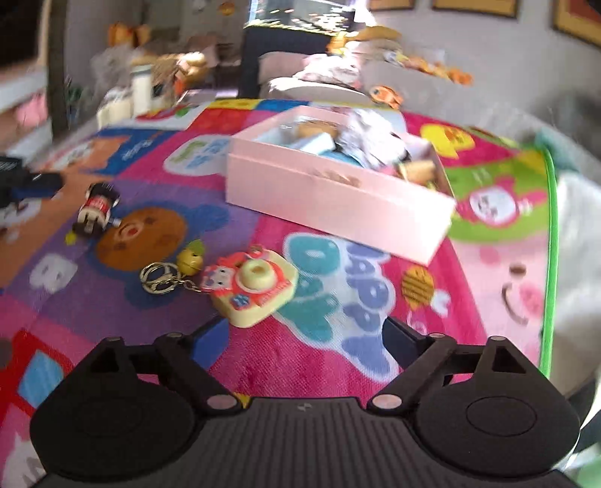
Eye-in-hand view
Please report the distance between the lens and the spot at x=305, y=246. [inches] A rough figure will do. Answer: Depth: 9 in.
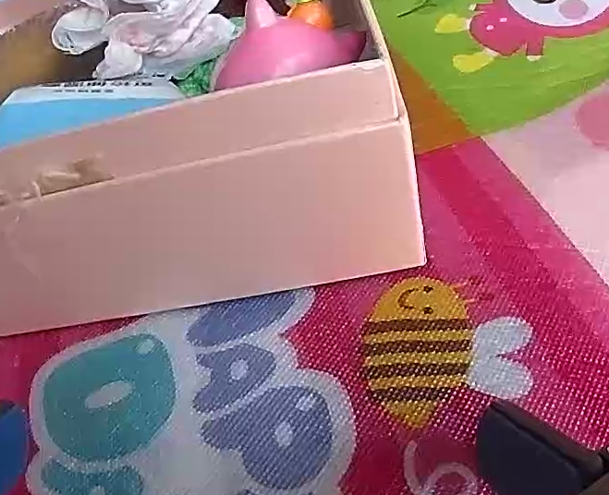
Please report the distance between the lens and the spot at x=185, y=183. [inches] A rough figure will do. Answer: Depth: 7 in.
